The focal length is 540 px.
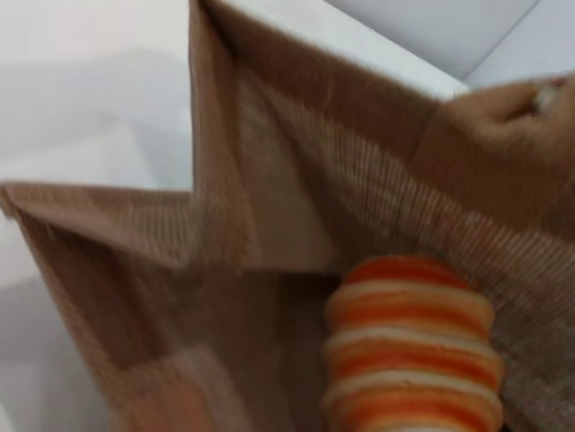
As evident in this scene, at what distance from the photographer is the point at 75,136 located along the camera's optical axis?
0.901 feet

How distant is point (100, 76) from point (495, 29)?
1.623 feet

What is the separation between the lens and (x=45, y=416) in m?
0.186

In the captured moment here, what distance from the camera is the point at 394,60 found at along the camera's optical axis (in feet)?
2.017

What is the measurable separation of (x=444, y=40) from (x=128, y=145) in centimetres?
49.2

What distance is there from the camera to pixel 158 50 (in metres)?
0.364

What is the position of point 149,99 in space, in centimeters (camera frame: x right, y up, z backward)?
(-8.6, 7.0, -32.7)

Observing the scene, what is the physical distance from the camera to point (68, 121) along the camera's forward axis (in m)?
0.279

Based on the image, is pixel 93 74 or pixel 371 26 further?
pixel 371 26

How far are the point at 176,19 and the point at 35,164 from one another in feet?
0.646

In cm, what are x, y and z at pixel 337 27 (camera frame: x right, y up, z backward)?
(4.6, 20.0, -57.6)

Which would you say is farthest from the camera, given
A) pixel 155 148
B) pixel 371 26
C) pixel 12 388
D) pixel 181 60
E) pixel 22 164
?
pixel 371 26

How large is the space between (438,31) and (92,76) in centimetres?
47.3

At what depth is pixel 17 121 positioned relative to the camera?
26.0 centimetres

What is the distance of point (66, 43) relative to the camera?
0.316 metres

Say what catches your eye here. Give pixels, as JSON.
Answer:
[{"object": "bag", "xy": [270, 180]}, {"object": "bread", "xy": [409, 346]}]

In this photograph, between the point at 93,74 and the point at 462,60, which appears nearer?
the point at 93,74

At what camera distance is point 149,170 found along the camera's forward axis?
11.38 inches
